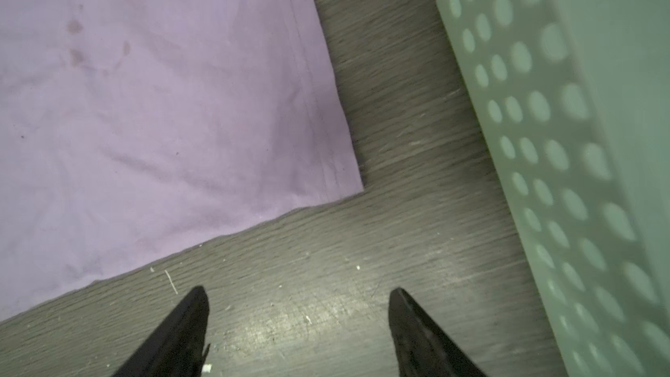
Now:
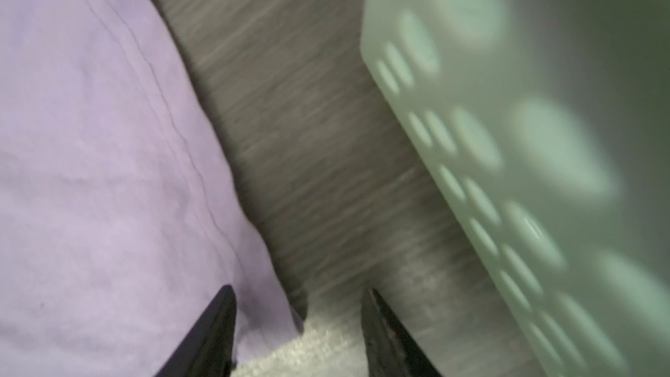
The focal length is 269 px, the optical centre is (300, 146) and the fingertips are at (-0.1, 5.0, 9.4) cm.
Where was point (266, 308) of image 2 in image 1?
[341, 171]
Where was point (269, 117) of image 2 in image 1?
[364, 42]
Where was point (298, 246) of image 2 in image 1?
[368, 133]
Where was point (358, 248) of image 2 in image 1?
[411, 139]
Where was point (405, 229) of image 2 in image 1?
[445, 130]
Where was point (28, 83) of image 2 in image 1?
out of view
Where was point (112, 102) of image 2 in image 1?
[257, 17]
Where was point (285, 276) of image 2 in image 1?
[357, 152]
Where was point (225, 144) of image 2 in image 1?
[331, 55]
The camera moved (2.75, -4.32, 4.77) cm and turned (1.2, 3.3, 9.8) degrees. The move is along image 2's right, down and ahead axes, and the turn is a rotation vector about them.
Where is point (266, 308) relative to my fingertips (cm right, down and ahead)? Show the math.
In image 1: (341, 171)
Lens distortion: small
Corrected for the turn = (341, 171) rotated by (-1.2, -3.3, -9.8) degrees = (330, 170)
Disparity in y = 170 − 308 = -138 px
Pixels from centre = 170 − 146 = 24 px
Depth = (focal length × move down − pixels from centre × move ahead) ÷ disparity = (269 × (-4.32) − 24 × 4.77) ÷ (-138) = (-1162.08 − 114.48) ÷ (-138) = -1276.56 ÷ (-138) = 9.3 cm
Right of the camera ≈ -1.1 cm
Down from the camera ≈ 5.3 cm
From the fingertips = (right, down, depth) − fingertips = (-1.1, 5.3, 9.3) − (-0.1, 5.0, 9.4) = (-1.0, 0.3, -0.1) cm
If I closed now, would that point be between the fingertips? yes
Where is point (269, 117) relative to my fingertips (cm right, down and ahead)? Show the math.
In image 1: (364, 42)
Lens distortion: small, but non-square pixels can throw off triangulation
Depth ≈ 9.5 cm
Right of the camera = (x − centre x) × depth ÷ focal length = (269 − 300) × 9.5 ÷ 269 = -1.1 cm
Down from the camera = (y − centre y) × depth ÷ focal length = (117 − 146) × 9.5 ÷ 269 = -1.0 cm
From the fingertips = (right, down, depth) − fingertips = (-1.1, -1.0, 9.5) − (-0.1, 5.0, 9.4) = (-1.0, -6.0, 0.1) cm
If I closed now, would that point be between the fingertips? no
